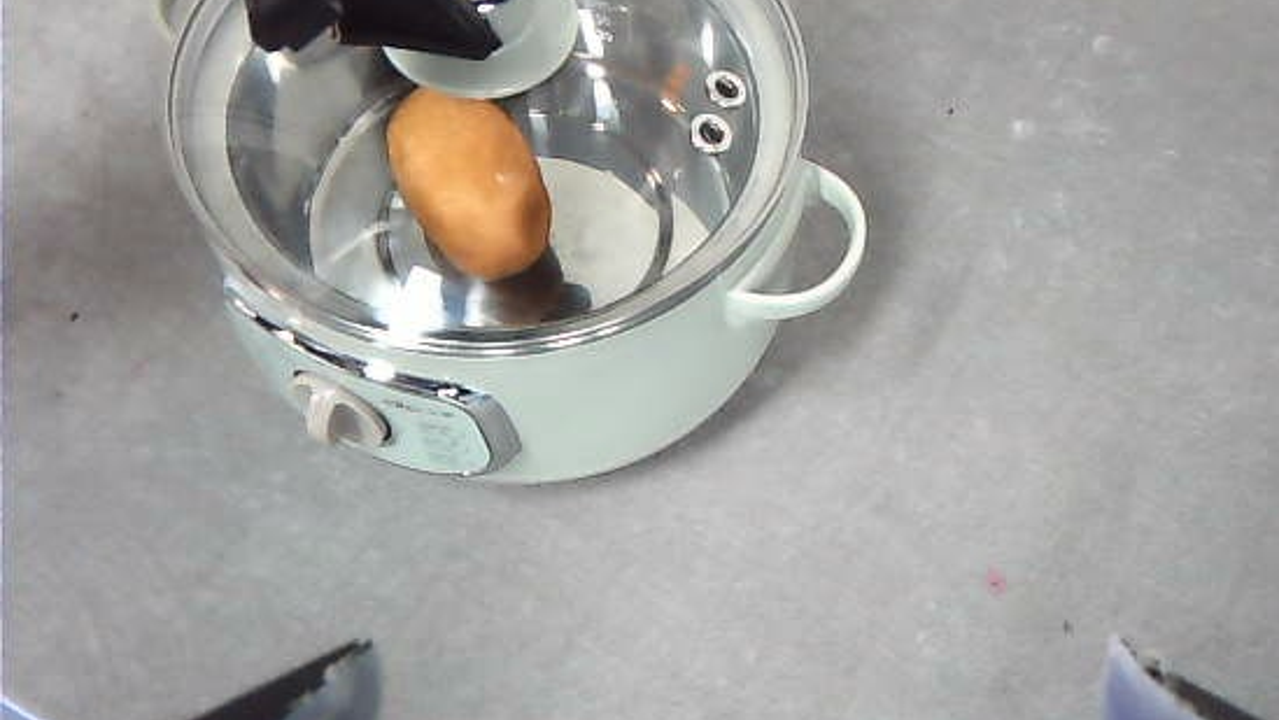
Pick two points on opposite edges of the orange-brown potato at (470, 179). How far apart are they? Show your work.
Real size ≈ 5.5 cm
Opposite edges: (410, 209), (529, 150)
Size in pixels = √((529 − 410)² + (209 − 150)²) = 133 px
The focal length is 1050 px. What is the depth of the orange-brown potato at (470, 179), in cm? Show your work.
Distance from the camera = focal length × real size / size in pixels = 1050 × 5.5 / 133 = 43.4 cm
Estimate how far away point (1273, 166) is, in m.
0.594
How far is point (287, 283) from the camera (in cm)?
37.3
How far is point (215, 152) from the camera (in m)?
0.397
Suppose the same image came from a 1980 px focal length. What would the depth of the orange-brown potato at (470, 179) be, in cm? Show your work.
Distance from the camera = focal length × real size / size in pixels = 1980 × 5.5 / 133 = 81.9 cm
